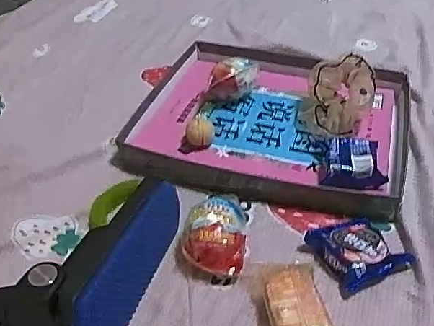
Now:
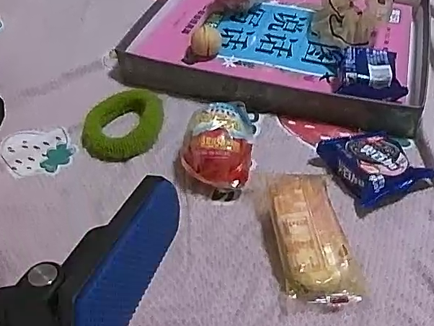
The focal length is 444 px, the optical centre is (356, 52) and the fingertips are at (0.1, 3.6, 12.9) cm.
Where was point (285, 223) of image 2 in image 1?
[277, 309]
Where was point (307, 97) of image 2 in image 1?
[295, 187]
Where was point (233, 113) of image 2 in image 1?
[227, 208]
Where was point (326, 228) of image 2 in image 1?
[313, 312]
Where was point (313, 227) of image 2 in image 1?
[302, 311]
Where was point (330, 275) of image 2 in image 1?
out of view
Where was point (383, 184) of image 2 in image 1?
[365, 271]
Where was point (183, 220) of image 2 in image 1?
[186, 303]
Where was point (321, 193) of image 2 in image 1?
[308, 281]
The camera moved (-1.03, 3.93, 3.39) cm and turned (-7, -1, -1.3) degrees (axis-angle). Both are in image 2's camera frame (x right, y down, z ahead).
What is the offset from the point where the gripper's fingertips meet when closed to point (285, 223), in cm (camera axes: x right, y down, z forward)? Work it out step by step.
Match in image 1: (277, 309)
Lens distortion: too large to triangulate
Depth ≈ 26.7 cm
Right of the camera ≈ -4.5 cm
Down from the camera ≈ 11.0 cm
From the fingertips = (right, down, depth) - fingertips = (-4.5, 11.0, 26.7) - (0.1, 3.6, 12.9) = (-4.6, 7.4, 13.8) cm
Between the fingers? no
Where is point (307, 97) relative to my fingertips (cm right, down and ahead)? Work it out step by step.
Match in image 1: (295, 187)
Lens distortion: too large to triangulate
Depth ≈ 39.0 cm
Right of the camera = (x - centre x) × depth / focal length = (307 - 356) × 39.0 / 444 = -4.3 cm
Down from the camera = (y - centre y) × depth / focal length = (97 - 52) × 39.0 / 444 = 4.0 cm
From the fingertips = (right, down, depth) - fingertips = (-4.3, 4.0, 39.0) - (0.1, 3.6, 12.9) = (-4.4, 0.4, 26.1) cm
Between the fingers? no
